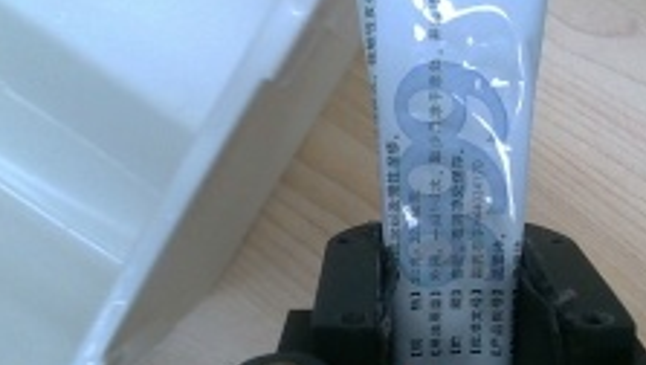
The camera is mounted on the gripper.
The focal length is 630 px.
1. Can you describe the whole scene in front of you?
My black gripper is holding a shiny, pale tube with dark printed characters and blue ring-shaped markings on it. To the left is an open white container, and everything is above a light wood-grain surface.
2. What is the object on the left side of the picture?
It is a white, open container that looks like a plastic box or bin.
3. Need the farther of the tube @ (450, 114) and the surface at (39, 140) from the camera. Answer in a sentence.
Of the two, the tube @ (450, 114) and the surface at (39, 140), the farther is the surface at (39, 140).
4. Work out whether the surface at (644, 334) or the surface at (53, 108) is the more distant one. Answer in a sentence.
When the surface at (644, 334) and the surface at (53, 108) are compared by camera distance, the farther is the surface at (53, 108).
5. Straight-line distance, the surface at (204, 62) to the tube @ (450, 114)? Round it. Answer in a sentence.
A string stretched from the surface at (204, 62) to the tube @ (450, 114) would measure 19 cm.
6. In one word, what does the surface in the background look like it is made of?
Wood
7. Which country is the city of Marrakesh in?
Morocco
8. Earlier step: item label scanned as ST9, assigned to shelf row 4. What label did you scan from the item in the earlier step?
The label scanned earlier was ST9.
